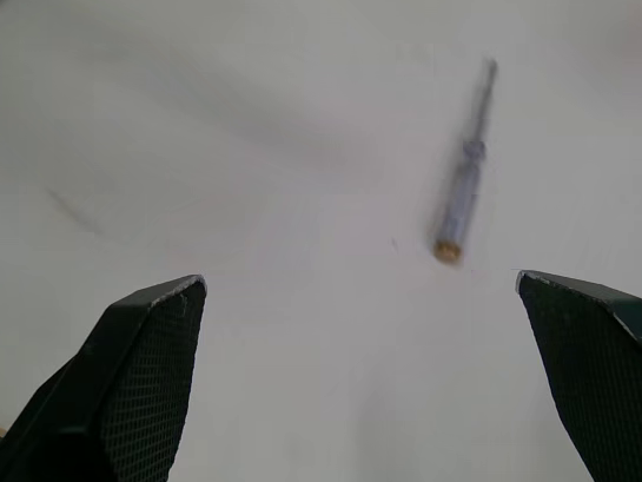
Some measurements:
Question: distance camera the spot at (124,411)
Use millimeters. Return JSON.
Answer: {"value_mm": 61}

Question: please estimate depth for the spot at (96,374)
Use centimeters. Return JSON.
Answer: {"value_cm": 6.0}

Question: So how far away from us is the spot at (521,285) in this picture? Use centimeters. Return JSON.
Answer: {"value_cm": 10.3}

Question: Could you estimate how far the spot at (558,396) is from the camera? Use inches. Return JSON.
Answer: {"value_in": 3.4}

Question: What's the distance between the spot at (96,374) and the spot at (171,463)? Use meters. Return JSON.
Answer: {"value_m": 0.028}

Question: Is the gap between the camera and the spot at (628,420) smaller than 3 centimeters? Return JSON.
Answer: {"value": false}

